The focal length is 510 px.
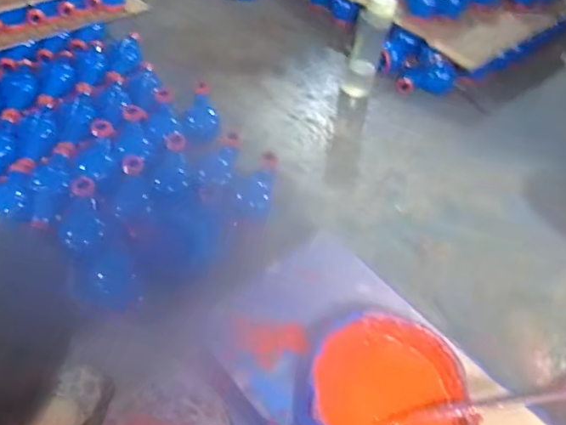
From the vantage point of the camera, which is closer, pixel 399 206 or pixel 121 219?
pixel 121 219

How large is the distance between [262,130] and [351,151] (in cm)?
22.5

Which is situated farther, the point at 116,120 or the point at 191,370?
the point at 116,120

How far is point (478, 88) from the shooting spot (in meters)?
1.522

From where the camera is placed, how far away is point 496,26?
155.2 cm

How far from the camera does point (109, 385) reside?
80.3 cm

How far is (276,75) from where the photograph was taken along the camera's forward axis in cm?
146.7

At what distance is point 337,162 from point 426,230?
0.258 m

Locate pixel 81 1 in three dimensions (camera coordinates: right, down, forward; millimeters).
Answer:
(-517, -541, 1220)

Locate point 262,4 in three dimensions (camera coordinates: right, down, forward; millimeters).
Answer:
(-72, -693, 1649)

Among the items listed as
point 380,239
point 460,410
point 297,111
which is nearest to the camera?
point 460,410

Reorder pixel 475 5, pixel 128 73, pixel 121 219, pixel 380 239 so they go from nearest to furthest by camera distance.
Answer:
pixel 121 219 → pixel 380 239 → pixel 128 73 → pixel 475 5

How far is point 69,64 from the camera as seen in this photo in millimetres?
1197

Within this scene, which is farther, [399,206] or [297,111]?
[297,111]

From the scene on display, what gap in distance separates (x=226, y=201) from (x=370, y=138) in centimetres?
46.4

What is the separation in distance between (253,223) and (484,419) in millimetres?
517

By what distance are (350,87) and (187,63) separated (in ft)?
1.592

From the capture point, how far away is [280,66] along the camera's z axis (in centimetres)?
149.5

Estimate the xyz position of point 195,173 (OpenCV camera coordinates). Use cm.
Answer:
(-18.5, -8.3, 104.9)

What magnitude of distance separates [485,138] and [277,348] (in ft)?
3.075

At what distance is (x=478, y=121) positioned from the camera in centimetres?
137.3

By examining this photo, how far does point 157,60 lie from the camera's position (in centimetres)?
145.0

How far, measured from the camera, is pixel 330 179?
1184 mm
